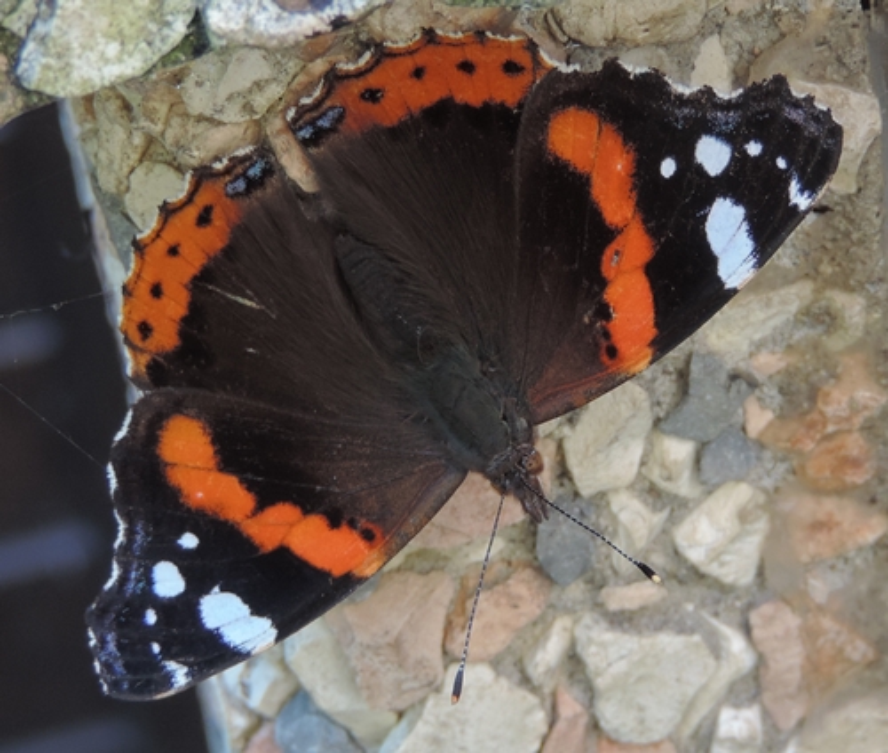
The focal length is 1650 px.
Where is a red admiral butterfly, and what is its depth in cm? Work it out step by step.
Position in the image: (412, 320)
Edge pixels: (87, 618), (780, 80)
Size in the image = √((780 - 87)² + (618 - 80)²) = 877 px
Real size ≈ 5.6 cm
Depth = focal length · real size / size in the image = 1650 · 5.6 / 877 = 10.5 cm
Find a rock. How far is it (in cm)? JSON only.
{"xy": [642, 679], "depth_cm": 11.3}
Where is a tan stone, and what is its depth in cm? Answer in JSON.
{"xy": [396, 638], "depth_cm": 11.2}
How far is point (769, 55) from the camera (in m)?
0.104
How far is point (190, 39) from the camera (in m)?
0.081
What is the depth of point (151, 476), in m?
0.101
